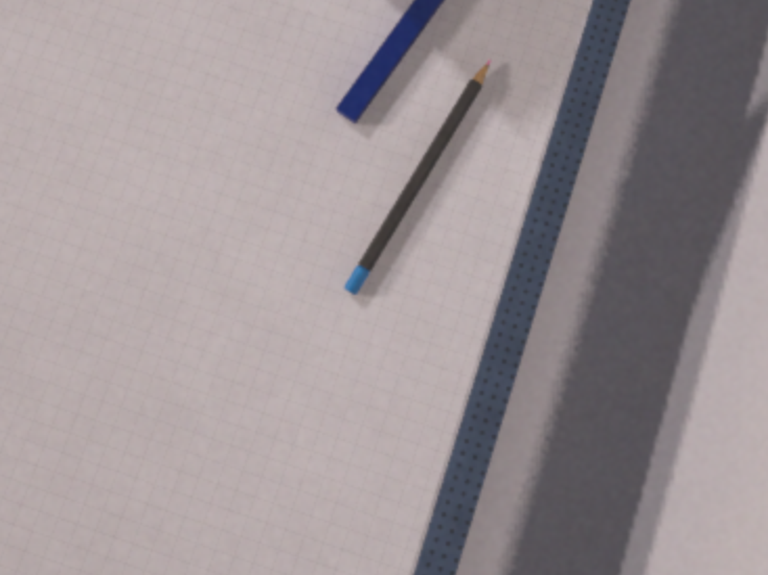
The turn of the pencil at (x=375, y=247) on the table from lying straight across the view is 59°.
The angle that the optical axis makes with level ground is 85°.
